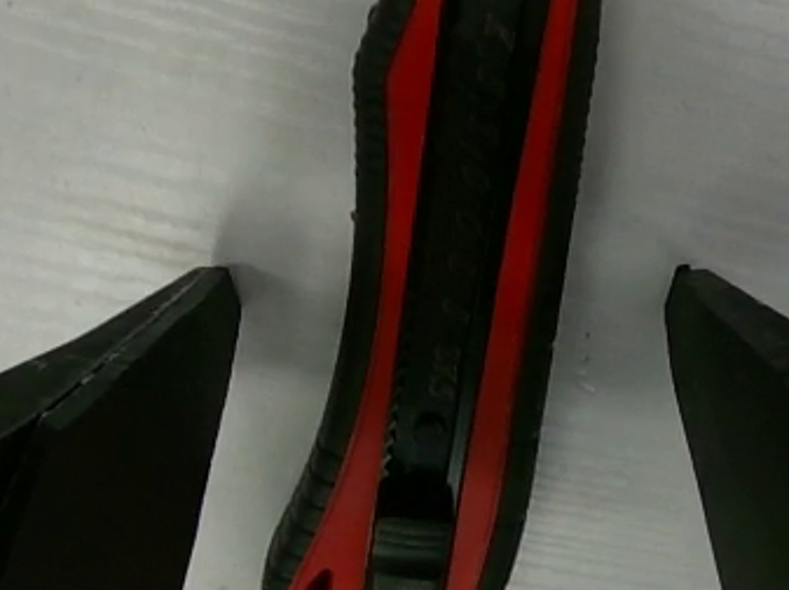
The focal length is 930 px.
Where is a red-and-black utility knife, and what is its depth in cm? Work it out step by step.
Pixel: (394, 544)
Opposite edges: (356, 217), (566, 254)
Apparent size = sqrt((566 - 356)^2 + (254 - 217)^2) = 213 px
True size ≈ 3.1 cm
Depth = focal length * true size / apparent size = 930 * 3.1 / 213 = 13.5 cm
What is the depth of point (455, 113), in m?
0.126
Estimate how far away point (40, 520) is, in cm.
8.1
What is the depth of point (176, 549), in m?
0.119
